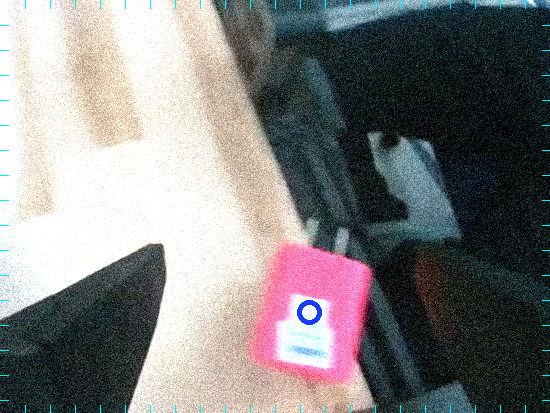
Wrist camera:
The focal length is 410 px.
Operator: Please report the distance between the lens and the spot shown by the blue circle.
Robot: 14.3 centimeters
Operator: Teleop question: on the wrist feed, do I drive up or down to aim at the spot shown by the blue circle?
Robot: down
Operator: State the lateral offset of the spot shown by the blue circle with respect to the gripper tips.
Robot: right: 0.8 centimeters
